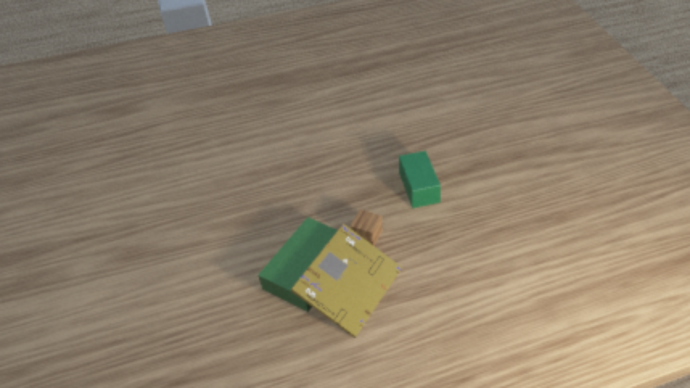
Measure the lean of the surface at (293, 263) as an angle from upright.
90 degrees

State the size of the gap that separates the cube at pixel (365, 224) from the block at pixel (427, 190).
5.7 centimetres

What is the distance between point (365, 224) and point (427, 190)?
10.3 centimetres

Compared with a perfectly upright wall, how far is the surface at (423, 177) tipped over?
90 degrees

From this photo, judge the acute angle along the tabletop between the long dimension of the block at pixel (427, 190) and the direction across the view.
79 degrees

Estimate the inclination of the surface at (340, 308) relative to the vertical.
66 degrees

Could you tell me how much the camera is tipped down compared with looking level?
47 degrees

